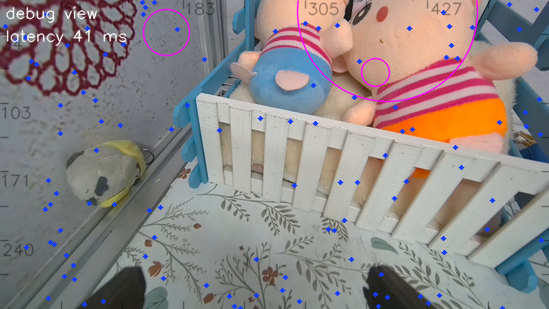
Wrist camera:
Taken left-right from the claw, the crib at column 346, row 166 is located 69 millimeters right.
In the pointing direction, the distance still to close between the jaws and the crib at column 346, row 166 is 109 millimeters.
